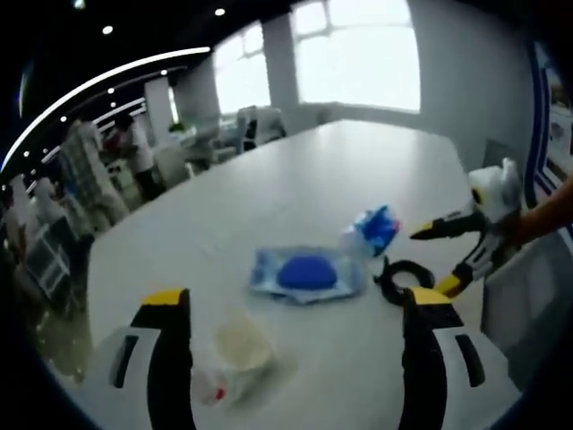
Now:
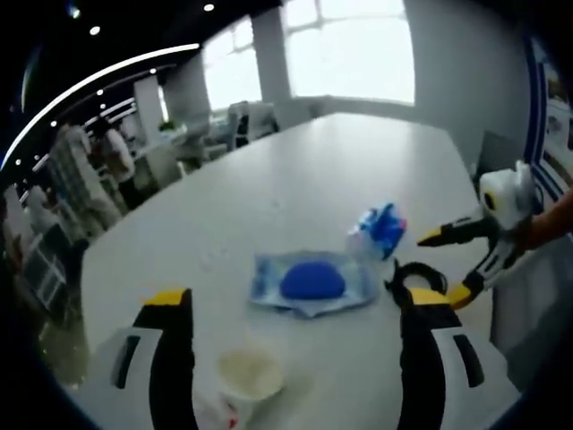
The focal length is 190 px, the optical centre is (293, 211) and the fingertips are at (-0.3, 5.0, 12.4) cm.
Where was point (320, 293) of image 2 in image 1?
[313, 283]
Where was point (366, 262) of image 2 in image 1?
[357, 257]
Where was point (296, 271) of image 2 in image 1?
[293, 264]
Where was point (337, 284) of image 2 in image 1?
[329, 276]
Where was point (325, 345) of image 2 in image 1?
[315, 329]
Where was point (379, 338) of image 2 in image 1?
[365, 326]
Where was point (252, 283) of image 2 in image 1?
[251, 272]
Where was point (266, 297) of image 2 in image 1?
[264, 284]
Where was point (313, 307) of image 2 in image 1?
[306, 295]
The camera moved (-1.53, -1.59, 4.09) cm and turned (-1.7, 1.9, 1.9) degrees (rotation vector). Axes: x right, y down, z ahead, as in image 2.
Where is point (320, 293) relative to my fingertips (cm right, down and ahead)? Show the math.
Same point in image 1: (313, 283)
Lens distortion: too large to triangulate
Estimated depth ≈ 28.8 cm
Right of the camera ≈ 4.5 cm
Down from the camera ≈ 13.4 cm
From the fingertips = (right, down, depth) − fingertips = (4.5, 13.4, 28.8) − (-0.3, 5.0, 12.4) = (4.8, 8.4, 16.4) cm
Between the fingers? no
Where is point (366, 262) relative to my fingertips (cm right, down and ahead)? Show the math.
Same point in image 1: (357, 257)
Lens distortion: too large to triangulate
Estimated depth ≈ 34.1 cm
Right of the camera ≈ 14.2 cm
Down from the camera ≈ 9.8 cm
From the fingertips = (right, down, depth) − fingertips = (14.2, 9.8, 34.1) − (-0.3, 5.0, 12.4) = (14.5, 4.8, 21.7) cm
Between the fingers? no
